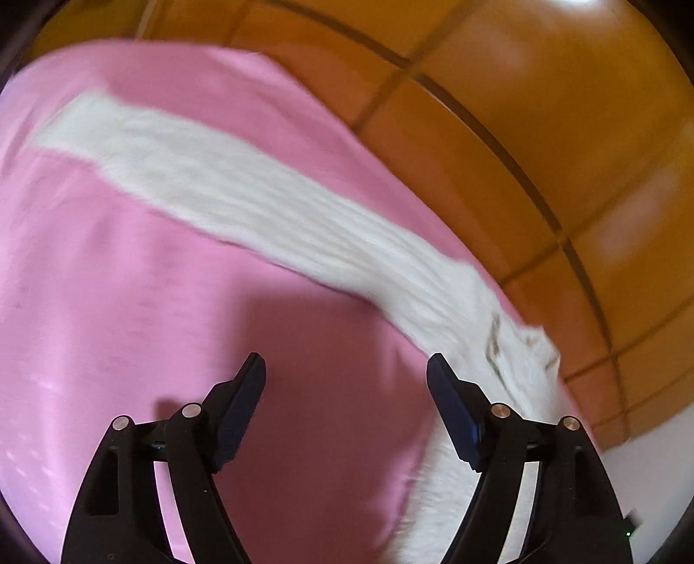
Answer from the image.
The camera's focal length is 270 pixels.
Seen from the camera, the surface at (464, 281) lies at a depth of 0.272 meters.
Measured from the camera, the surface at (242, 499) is 0.090 meters away.
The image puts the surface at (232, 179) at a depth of 0.182 meters.
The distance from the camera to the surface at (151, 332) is 0.106 meters.
